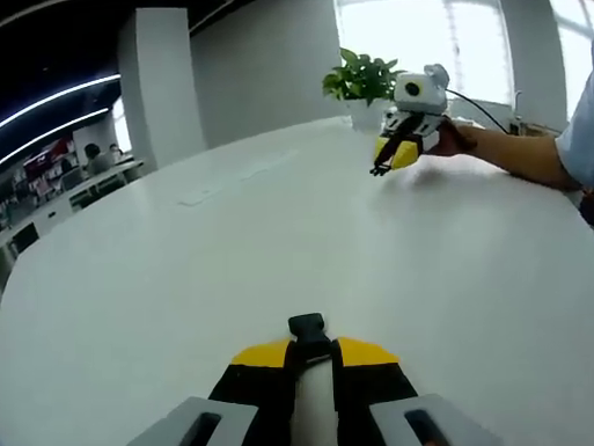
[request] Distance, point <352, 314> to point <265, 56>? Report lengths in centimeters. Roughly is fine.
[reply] The distance is about 299 cm.
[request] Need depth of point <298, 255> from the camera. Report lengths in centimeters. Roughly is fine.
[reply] About 21 cm from the camera.
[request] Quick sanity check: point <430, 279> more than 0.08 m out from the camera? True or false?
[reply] true
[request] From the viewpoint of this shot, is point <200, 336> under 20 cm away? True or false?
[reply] true
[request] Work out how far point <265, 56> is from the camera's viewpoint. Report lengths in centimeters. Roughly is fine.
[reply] Somewhere near 234 cm.
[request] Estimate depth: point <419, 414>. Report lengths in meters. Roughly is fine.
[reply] Its depth is about 0.05 m.
